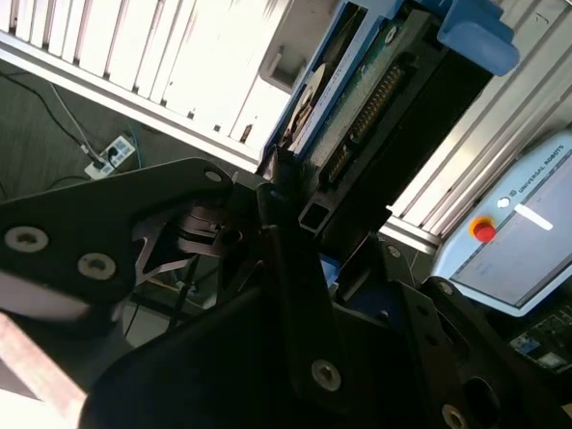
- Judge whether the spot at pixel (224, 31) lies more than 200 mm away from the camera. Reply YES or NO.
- YES
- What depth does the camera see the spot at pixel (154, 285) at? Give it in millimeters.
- 1666 mm
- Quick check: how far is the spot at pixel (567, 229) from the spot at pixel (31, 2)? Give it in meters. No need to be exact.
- 0.81 m
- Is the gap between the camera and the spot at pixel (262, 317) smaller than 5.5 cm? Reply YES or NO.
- NO
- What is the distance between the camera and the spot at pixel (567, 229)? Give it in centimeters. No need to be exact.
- 58 cm
